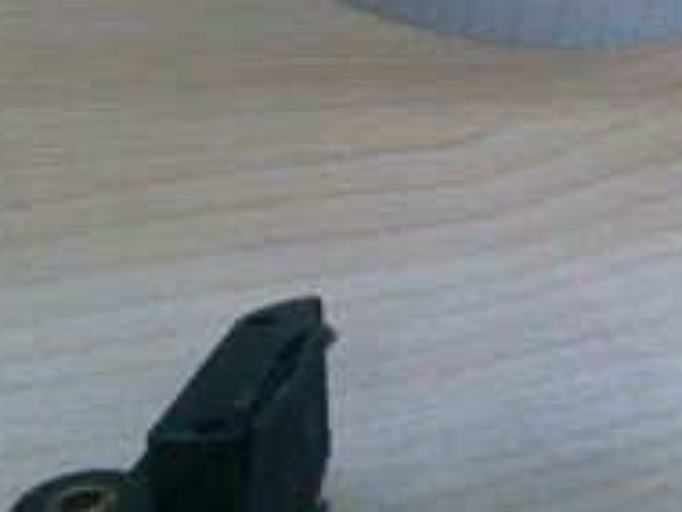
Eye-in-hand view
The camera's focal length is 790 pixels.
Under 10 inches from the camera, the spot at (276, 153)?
Yes
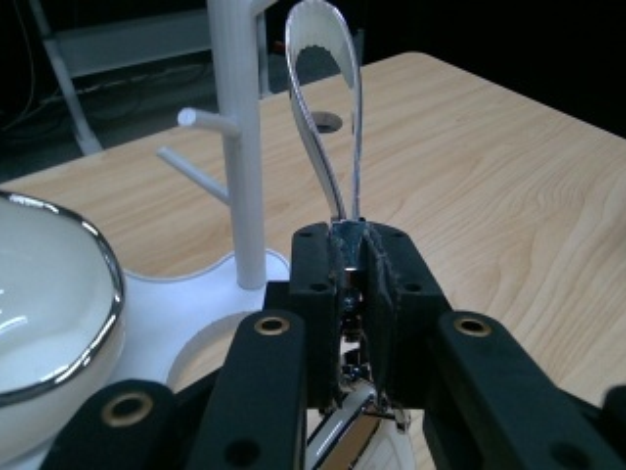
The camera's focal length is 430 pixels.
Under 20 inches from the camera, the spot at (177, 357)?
Yes
